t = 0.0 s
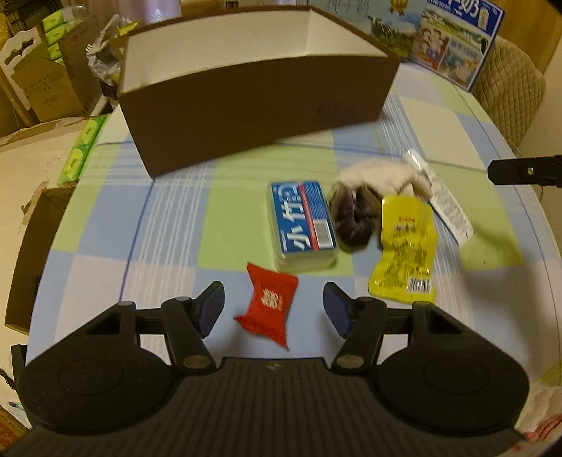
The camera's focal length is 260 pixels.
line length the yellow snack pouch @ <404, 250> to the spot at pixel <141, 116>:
285mm.
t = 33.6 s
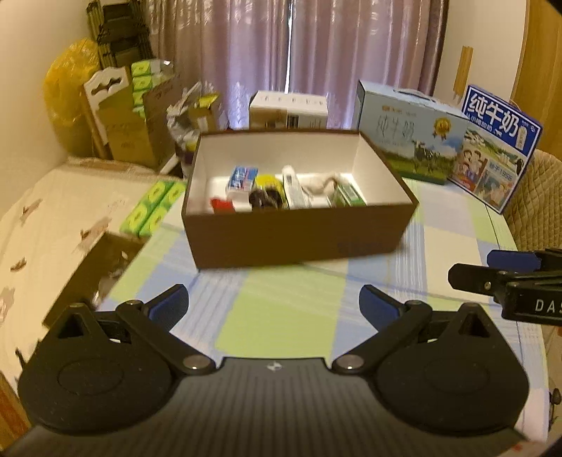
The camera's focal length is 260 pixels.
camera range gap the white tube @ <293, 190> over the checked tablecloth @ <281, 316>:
165mm.
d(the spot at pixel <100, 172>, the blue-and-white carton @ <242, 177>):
1008mm.
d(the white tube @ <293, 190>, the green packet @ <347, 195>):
112mm.
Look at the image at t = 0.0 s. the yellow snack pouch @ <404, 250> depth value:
233mm.
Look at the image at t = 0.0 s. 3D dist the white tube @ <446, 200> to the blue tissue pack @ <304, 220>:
203mm.
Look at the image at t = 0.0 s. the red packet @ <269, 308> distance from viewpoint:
192mm.
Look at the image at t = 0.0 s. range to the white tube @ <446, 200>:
282mm.
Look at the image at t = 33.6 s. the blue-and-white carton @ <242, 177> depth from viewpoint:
516mm.
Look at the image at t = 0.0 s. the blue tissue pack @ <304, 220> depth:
230mm.
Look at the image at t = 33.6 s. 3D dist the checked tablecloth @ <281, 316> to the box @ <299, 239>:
112mm.
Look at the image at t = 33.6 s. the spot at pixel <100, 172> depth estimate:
1091mm.
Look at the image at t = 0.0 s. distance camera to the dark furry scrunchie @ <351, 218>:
233mm.
